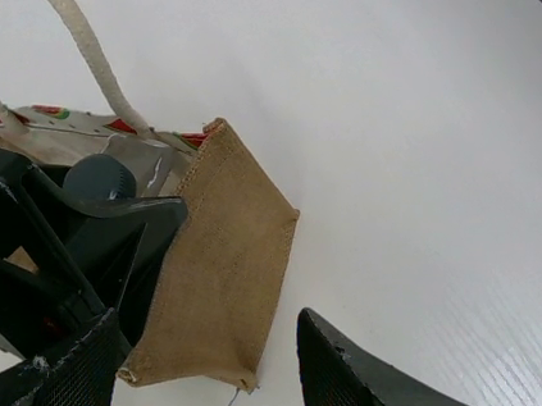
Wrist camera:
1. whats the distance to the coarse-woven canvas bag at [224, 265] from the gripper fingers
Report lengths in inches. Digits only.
6.2
